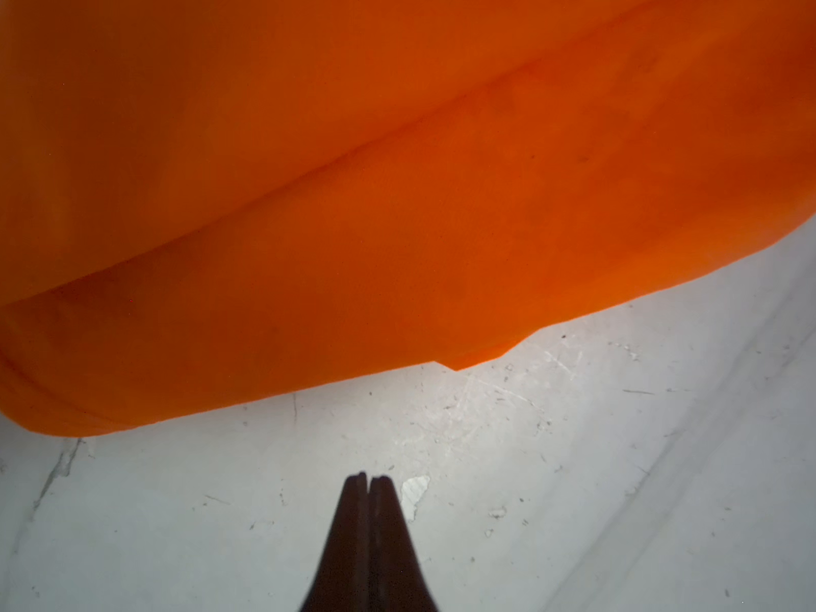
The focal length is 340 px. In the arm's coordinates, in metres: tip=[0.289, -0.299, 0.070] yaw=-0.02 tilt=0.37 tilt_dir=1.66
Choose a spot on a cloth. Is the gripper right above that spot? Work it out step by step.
Cloth: pixel (226, 202)
Going straight down, the gripper lands at: (379, 415)
Offset right in the picture ≈ -0.049 m
Offset up in the picture ≈ 0.079 m
Picture right, in the arm's axes = (cos(yaw), sin(yaw)) = (cos(-0.02), sin(-0.02)) = (1.000, -0.020)
Picture up, in the arm's axes = (-sin(yaw), cos(yaw)) = (0.020, 1.000)
Move = offset right × picture right + offset up × picture up = -0.049 × (1.000, -0.020) + 0.079 × (0.020, 1.000) = (-0.047, 0.080) m
Goal = tip + move = (0.289, -0.299) + (-0.047, 0.080) = (0.242, -0.219) m
Length of the move = √((-0.047)² + 0.080²) = 0.093 m
Lined up (within 0.02 m)? 0.093 ≥ 0.02, so no
